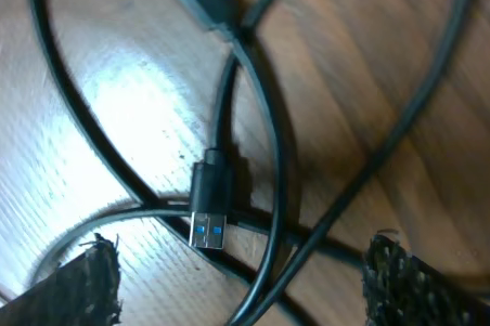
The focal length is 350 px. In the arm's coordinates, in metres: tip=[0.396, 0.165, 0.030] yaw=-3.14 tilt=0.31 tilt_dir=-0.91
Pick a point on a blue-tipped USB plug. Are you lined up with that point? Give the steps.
Blue-tipped USB plug: pixel (209, 212)
Where the gripper would land: (254, 219)
Error right in the picture ≈ -0.016 m
Error up in the picture ≈ 0.003 m
Picture right, in the arm's axes = (cos(yaw), sin(yaw)) = (cos(-3.14), sin(-3.14)) = (-1.000, -0.002)
Picture up, in the arm's axes = (-sin(yaw), cos(yaw)) = (0.002, -1.000)
Move = error right × picture right + error up × picture up = -0.016 × (-1.000, -0.002) + 0.003 × (0.002, -1.000) = (0.016, -0.003) m
Goal = tip + move = (0.396, 0.165) + (0.016, -0.003) = (0.412, 0.162) m
Length of the move = √(0.016² + (-0.003)²) = 0.016 m
Lined up (within 0.02 m)? 0.016 < 0.02, so yes
